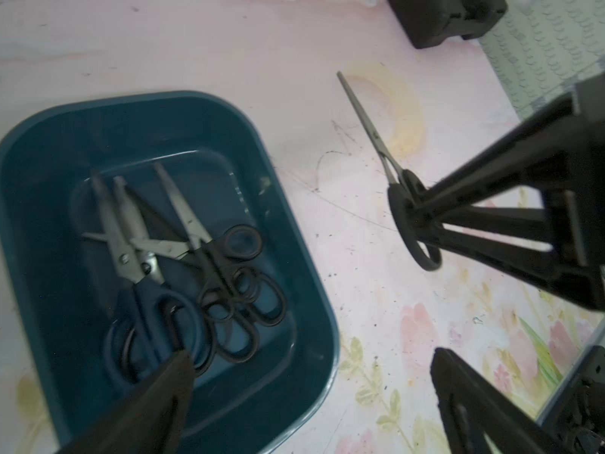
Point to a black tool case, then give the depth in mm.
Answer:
(445, 20), 408 mm

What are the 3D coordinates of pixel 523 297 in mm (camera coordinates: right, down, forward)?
(327, 98, 361)

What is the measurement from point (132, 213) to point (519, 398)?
0.484 meters

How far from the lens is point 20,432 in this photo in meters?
0.182

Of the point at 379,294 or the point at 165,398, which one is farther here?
the point at 379,294

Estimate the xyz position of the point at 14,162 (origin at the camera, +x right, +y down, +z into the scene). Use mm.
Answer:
(-179, -38, 166)

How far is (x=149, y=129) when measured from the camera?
228 millimetres

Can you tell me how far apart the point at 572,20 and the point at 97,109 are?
0.789 metres

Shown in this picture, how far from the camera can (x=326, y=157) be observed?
0.313 m

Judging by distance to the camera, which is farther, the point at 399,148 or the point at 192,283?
the point at 399,148

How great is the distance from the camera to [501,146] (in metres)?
0.106

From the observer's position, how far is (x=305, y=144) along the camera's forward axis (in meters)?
0.309

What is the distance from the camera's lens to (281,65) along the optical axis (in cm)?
33.0

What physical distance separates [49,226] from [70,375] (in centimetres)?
9.7

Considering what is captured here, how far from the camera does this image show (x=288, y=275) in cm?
24.7

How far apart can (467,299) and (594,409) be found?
231 millimetres

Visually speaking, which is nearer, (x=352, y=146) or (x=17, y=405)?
(x=17, y=405)

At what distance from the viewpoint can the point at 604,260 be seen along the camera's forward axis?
3.28 inches
